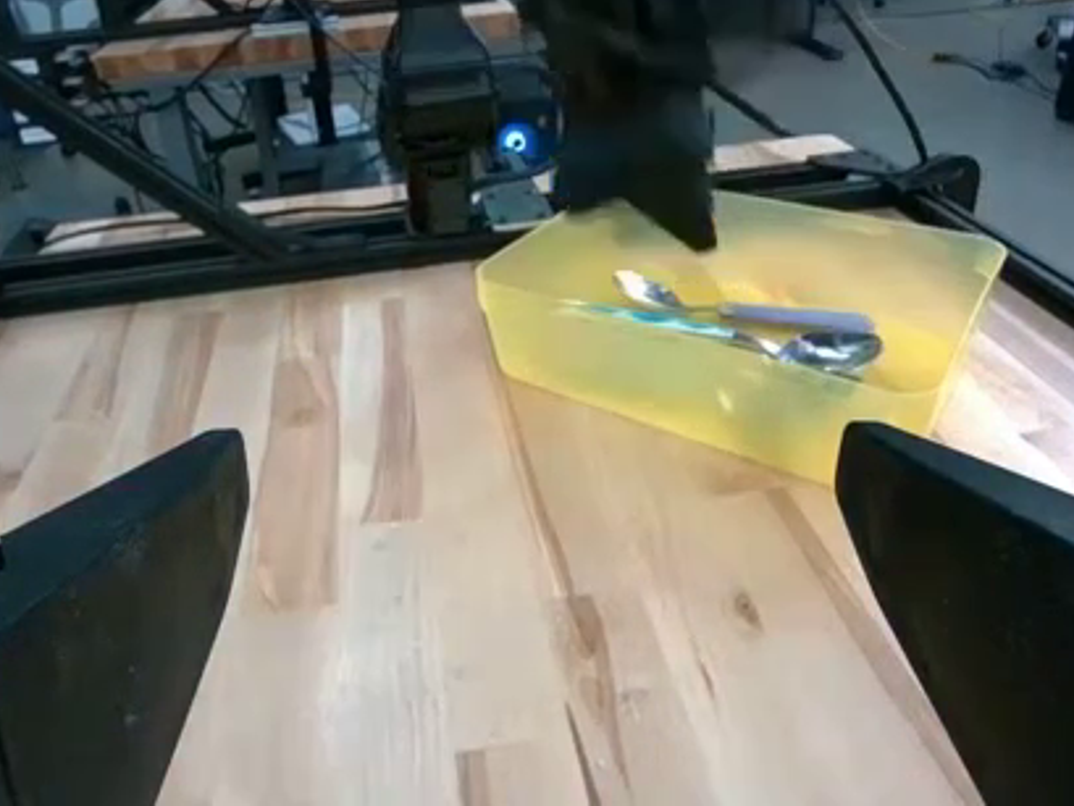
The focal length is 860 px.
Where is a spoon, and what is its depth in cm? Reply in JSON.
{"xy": [639, 290], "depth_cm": 57.0}
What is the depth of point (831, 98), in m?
3.727
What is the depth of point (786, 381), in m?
0.402
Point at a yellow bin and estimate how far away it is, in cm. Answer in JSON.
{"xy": [902, 271], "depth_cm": 51.2}
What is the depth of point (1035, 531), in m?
0.075
